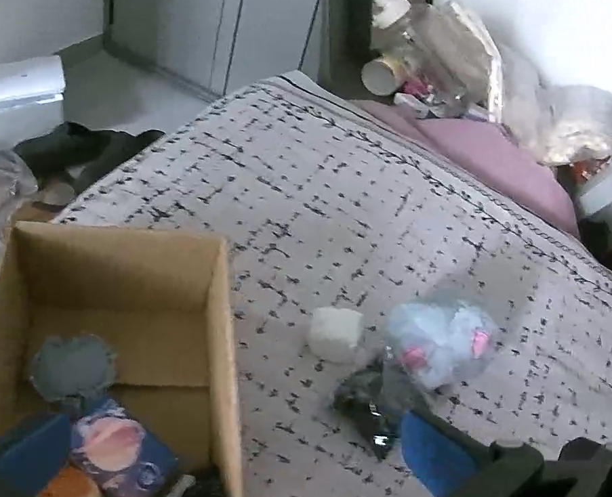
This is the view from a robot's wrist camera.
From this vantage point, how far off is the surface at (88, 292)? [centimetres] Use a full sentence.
The camera sees the surface at (88, 292) at a depth of 36 cm.

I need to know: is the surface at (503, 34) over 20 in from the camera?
yes

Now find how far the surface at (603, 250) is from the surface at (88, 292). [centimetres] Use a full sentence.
In the real scene, the surface at (88, 292) and the surface at (603, 250) are separated by 106 cm, point to point.

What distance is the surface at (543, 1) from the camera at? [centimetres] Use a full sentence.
The range from the camera to the surface at (543, 1) is 87 cm.

